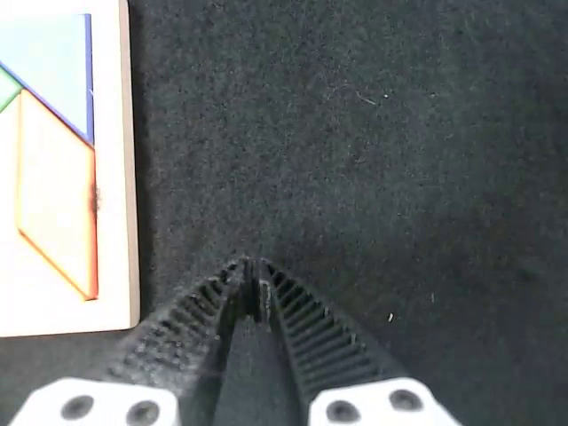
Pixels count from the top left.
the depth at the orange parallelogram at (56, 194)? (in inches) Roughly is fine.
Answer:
I'd say 5 inches.
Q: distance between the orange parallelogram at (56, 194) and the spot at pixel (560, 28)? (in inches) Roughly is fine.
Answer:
That's roughly 7 inches.
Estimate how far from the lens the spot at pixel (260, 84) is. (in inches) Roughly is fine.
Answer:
Somewhere near 6 inches.
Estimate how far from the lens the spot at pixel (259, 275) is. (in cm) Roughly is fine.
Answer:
12 centimetres.
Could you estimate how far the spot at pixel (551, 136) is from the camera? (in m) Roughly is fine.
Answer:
About 0.14 metres.
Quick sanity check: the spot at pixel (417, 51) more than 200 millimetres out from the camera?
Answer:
No
